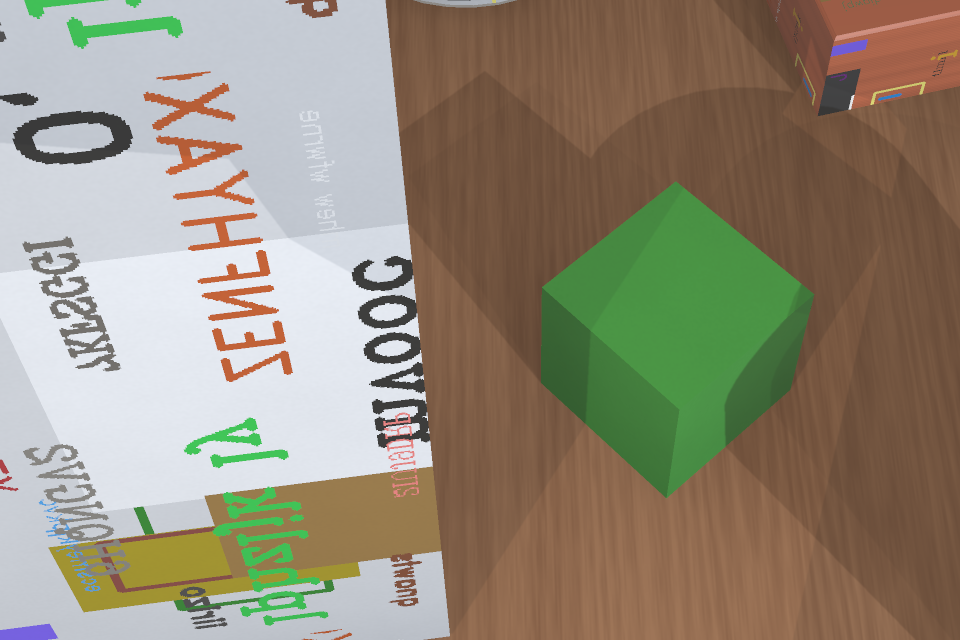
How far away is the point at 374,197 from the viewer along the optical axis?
233mm

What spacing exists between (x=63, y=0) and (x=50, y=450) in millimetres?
102

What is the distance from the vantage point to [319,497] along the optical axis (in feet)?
0.995

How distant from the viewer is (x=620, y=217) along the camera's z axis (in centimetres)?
41.8

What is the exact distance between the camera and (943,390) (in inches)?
15.42

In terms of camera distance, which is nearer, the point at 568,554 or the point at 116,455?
the point at 116,455

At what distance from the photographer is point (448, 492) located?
38.1cm

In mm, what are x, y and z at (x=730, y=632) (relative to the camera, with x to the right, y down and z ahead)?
(51, 64, 363)

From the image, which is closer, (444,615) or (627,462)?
(444,615)

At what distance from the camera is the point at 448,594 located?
0.369 m

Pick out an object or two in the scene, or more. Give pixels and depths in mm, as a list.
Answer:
- cube (671, 337): 355 mm

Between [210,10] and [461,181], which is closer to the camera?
[210,10]

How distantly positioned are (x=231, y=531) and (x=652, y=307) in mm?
100

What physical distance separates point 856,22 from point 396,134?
21.7 centimetres

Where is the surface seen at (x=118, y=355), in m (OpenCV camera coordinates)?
(-0.052, 0.005, 0.257)

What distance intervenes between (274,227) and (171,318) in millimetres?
25

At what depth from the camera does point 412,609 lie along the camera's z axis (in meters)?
0.349

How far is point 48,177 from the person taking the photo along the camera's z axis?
0.723 ft
